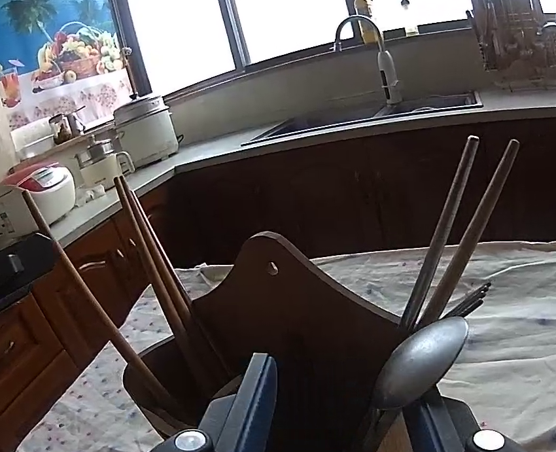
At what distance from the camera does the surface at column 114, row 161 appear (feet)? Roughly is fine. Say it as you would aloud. five feet
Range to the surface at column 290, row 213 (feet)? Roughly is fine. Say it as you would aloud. four feet
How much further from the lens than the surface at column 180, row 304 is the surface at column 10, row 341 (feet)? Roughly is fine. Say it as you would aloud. two feet
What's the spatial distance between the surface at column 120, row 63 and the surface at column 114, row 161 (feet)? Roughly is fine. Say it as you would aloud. three feet
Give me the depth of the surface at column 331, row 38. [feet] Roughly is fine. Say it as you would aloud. five feet
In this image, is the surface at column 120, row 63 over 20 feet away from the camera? nope
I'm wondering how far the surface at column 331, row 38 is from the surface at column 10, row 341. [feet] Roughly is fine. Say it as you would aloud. five feet
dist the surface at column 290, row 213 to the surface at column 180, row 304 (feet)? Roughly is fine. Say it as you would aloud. four feet
